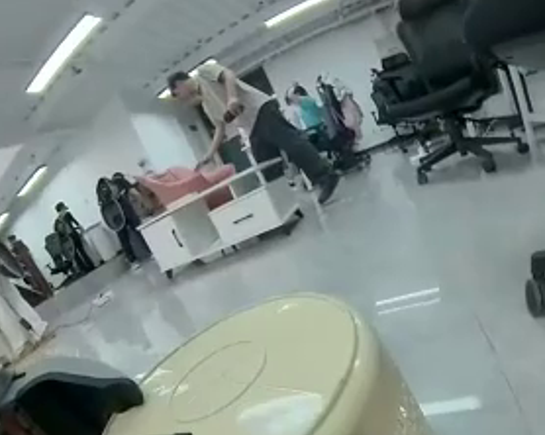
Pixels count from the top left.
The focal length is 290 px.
<question>what is distance of the surface at (485, 420) to the camera
Answer in a sentence.</question>
<answer>The camera depth at the surface at (485, 420) is 0.26 m.</answer>
<question>Under 1 m from the camera, the surface at (430, 328)? Yes or no?</question>
<answer>yes</answer>
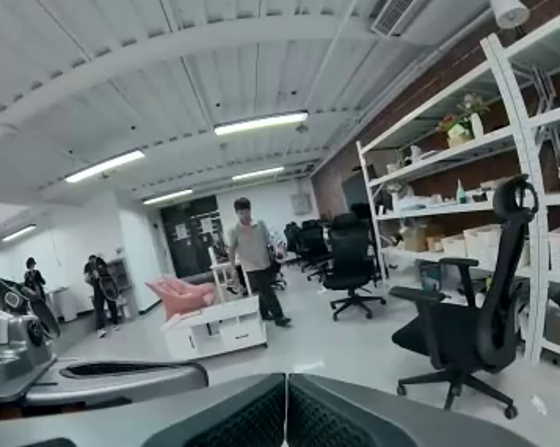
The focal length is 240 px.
<question>what is distance of the surface at (421, 141) to the camera
Answer in a sentence.</question>
<answer>The camera depth at the surface at (421, 141) is 2.60 m.</answer>
<question>Under 1 m from the camera, the surface at (118, 123)? Yes or no?</question>
<answer>no</answer>
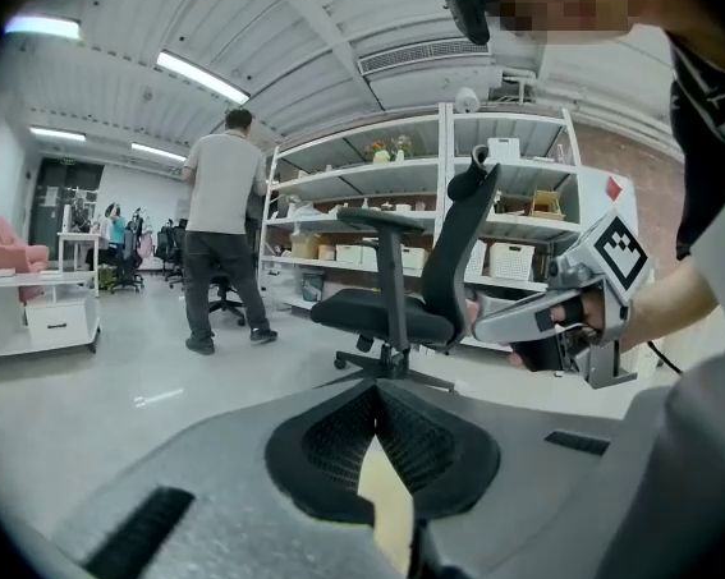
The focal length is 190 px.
<question>what is distance of the surface at (459, 207) to the camera
Answer in a sentence.</question>
<answer>The camera depth at the surface at (459, 207) is 0.80 m.</answer>
<question>Under 1 m from the camera, the surface at (338, 225)? Yes or no?</question>
<answer>no</answer>
